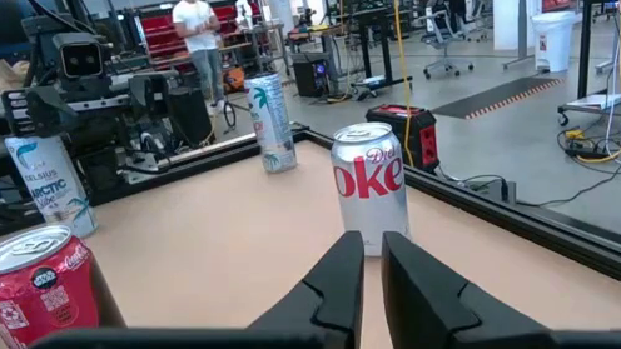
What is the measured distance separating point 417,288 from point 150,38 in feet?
15.711

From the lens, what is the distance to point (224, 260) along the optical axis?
508 mm

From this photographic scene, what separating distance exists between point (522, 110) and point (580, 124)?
56.7cm

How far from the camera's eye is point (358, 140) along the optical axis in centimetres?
39.3

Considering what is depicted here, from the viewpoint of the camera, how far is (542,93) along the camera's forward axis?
3497mm

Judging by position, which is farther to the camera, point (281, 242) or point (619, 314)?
point (281, 242)

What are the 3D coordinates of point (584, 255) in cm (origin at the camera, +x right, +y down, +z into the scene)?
(24.3, 7.2, 34.7)

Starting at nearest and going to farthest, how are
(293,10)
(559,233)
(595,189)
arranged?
(559,233)
(595,189)
(293,10)

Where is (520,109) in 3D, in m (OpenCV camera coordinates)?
(1.670, -0.518, 3.167)

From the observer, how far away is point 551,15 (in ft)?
11.920

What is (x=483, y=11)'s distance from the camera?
487.1 centimetres

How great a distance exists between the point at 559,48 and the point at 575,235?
4.101m

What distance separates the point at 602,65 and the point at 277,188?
11.826 feet

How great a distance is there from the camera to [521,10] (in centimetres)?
406.8

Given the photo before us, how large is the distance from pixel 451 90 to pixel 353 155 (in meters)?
3.717

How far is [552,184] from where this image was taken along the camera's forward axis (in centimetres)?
197.0

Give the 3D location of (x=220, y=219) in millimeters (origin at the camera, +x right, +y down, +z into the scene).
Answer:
(-134, 68, 624)

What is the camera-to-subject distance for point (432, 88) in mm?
3977

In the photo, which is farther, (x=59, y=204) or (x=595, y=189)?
(x=595, y=189)

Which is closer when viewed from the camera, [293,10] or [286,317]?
[286,317]

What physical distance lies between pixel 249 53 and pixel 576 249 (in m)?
4.691

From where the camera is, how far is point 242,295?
43.5 centimetres

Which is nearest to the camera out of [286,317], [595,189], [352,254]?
[286,317]
